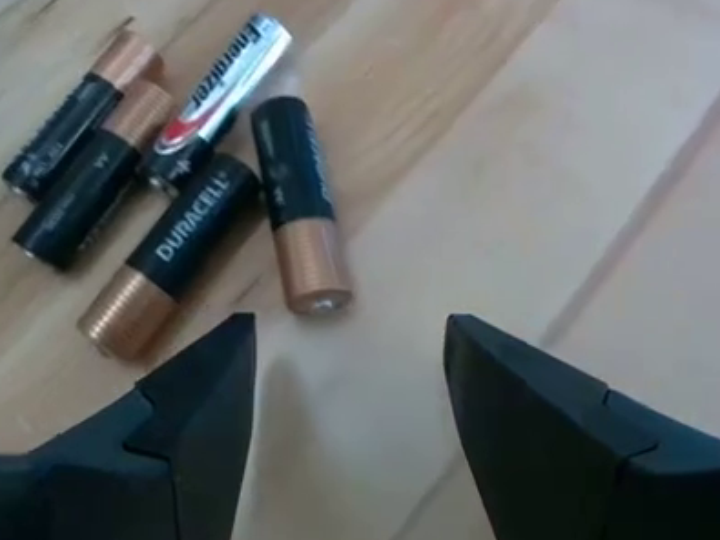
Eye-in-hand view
Q: Relative to the black-and-copper cylindrical battery located at (137, 301), is steering to the left a move away from or toward it?
A: toward
Q: Would a small leftward shift of the gripper, as seen by the wrist camera, take it toward or away from the black-and-copper cylindrical battery located at (137, 301)?
A: toward
